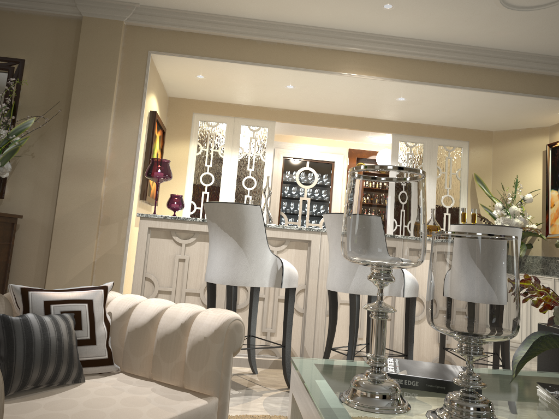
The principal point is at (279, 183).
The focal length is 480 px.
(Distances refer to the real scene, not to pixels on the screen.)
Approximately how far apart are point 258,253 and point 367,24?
2.02m

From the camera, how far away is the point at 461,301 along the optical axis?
1233 millimetres

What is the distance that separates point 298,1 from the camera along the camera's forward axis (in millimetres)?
3261

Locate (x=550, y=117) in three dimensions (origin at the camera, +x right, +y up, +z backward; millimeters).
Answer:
(2411, 593, -4300)

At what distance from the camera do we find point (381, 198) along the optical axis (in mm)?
1367

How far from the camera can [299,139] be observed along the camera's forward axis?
6.27 meters

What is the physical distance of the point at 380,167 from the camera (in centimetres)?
139

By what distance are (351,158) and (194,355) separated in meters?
5.20

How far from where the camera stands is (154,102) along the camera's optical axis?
3905mm

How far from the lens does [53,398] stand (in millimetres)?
1096

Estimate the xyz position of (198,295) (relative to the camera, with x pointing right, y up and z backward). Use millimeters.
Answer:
(-495, -691, -2971)

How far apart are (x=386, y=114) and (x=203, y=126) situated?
176 cm

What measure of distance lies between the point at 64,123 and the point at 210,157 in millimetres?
1475

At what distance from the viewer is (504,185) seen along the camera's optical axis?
476cm

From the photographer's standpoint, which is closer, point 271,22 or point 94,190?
point 94,190

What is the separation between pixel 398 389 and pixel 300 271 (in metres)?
1.69

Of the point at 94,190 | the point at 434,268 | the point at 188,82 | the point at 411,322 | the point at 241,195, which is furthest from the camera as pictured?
the point at 241,195

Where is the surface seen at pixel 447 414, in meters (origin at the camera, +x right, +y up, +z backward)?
(0.44, -0.61, -1.27)

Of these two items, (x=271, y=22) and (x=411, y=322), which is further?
(x=271, y=22)

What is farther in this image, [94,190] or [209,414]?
[94,190]

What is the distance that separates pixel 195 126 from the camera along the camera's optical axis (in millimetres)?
4610

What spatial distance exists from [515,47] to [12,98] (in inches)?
146

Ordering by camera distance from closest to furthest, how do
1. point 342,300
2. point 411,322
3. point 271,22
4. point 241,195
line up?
1. point 411,322
2. point 342,300
3. point 271,22
4. point 241,195
